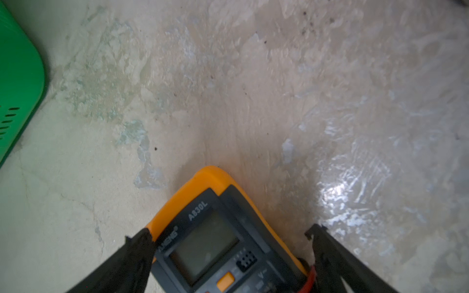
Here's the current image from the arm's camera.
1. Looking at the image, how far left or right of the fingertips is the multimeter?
0.2 inches to the left
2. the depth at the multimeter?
roughly 3.6 inches
